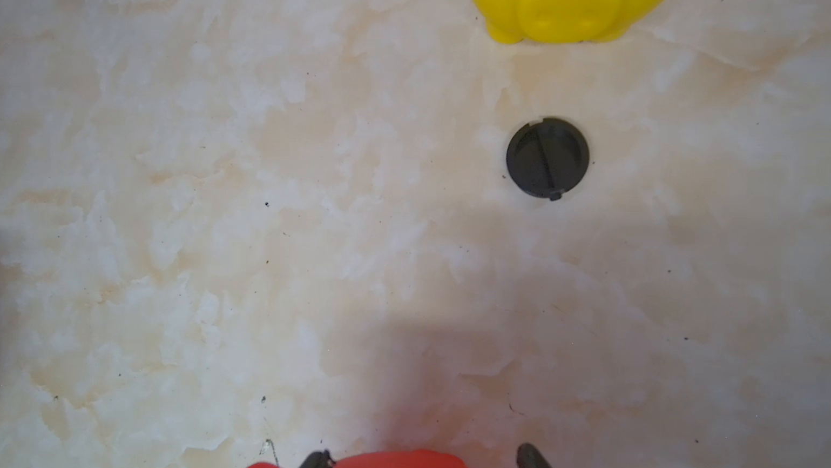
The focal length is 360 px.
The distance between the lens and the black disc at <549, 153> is 17.4 cm.
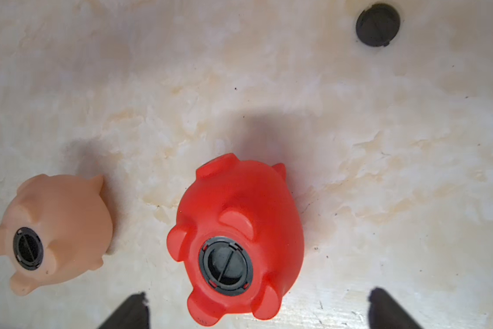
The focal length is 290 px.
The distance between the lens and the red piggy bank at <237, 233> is 20.5 cm.
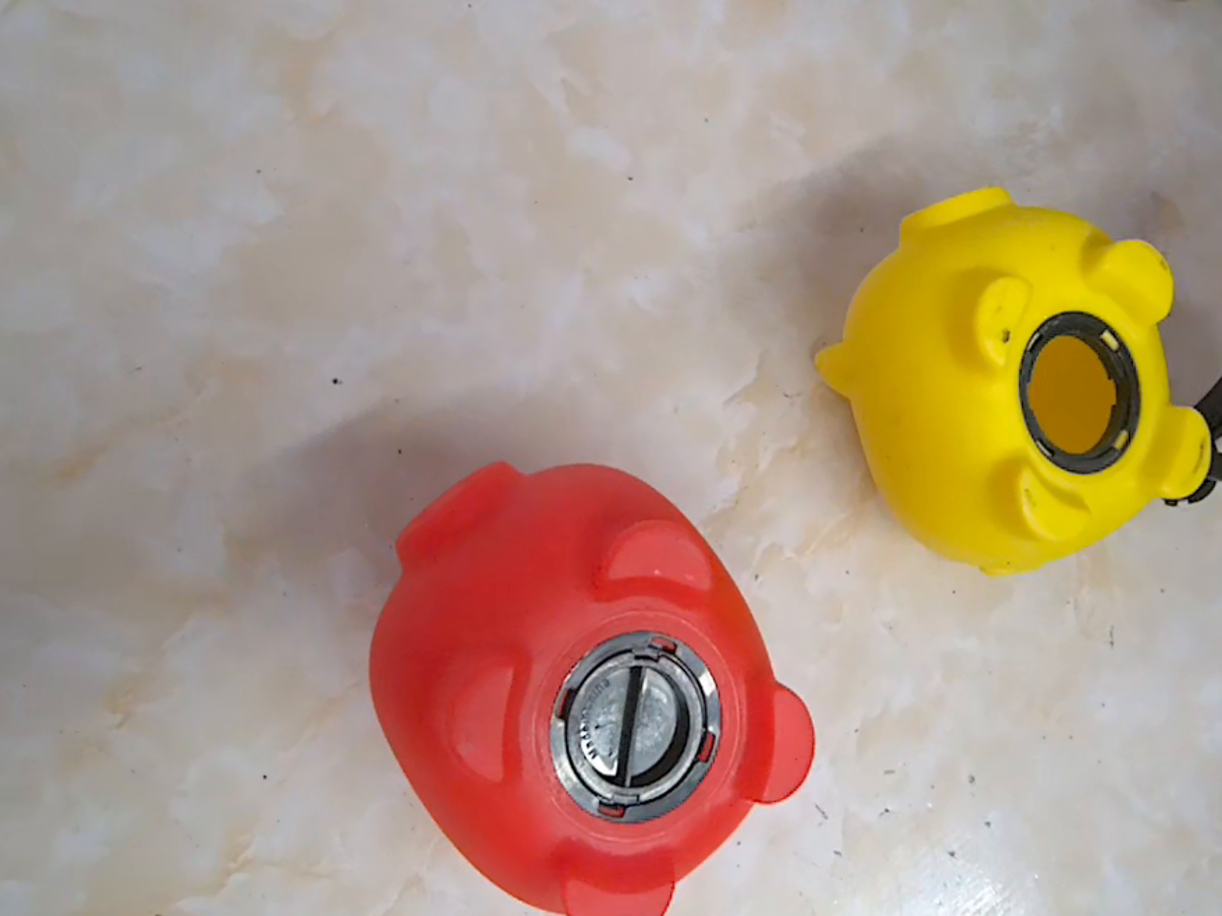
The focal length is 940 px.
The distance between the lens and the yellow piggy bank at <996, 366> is 27.0 cm.
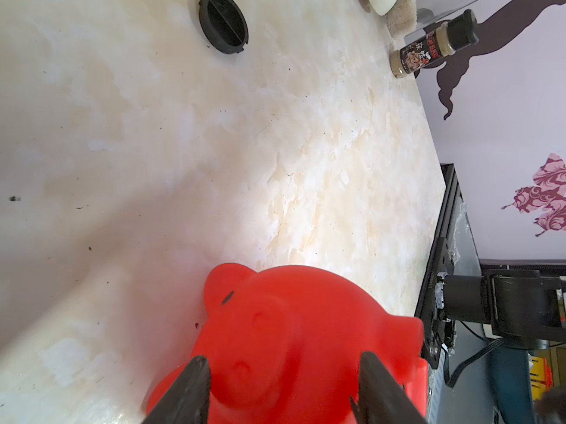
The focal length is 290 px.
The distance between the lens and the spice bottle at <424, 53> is 39.9 cm.
